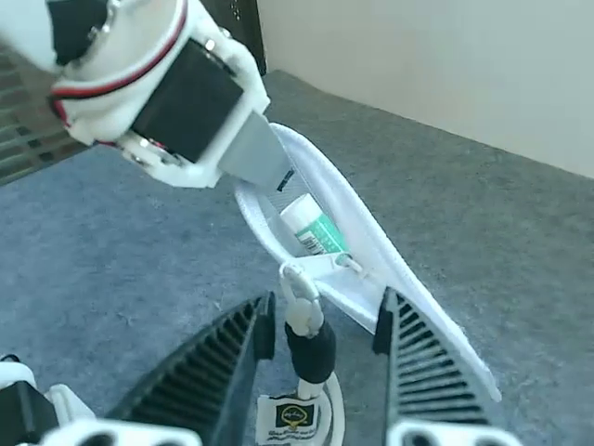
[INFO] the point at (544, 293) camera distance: 33.5 centimeters
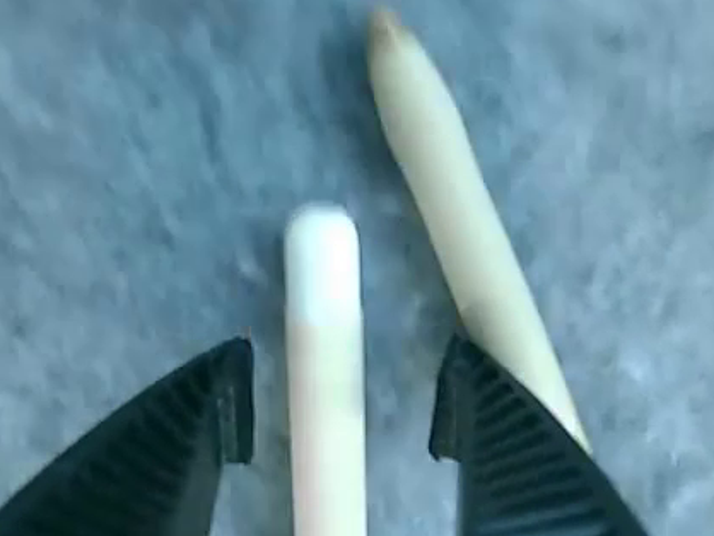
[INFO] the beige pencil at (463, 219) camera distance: 11.6 centimeters
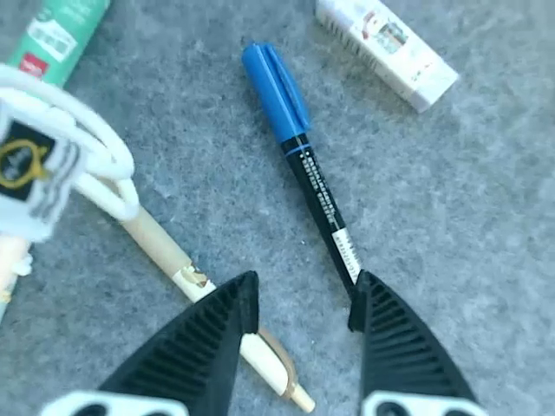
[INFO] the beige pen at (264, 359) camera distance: 15.2 centimeters
